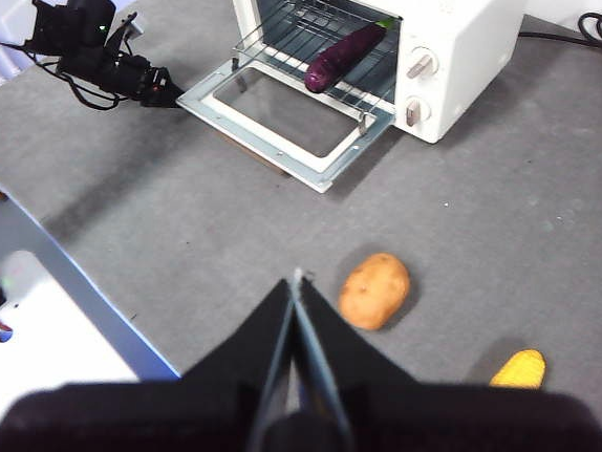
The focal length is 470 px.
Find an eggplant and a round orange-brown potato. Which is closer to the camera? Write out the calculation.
Eggplant: pixel (335, 63), depth ≈ 61.6 cm
Round orange-brown potato: pixel (374, 289), depth ≈ 49.6 cm
Comparison: 49.6 < 61.6
Answer: round orange-brown potato
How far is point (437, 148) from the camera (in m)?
0.66
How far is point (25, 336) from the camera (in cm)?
56.6
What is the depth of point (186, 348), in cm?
53.9
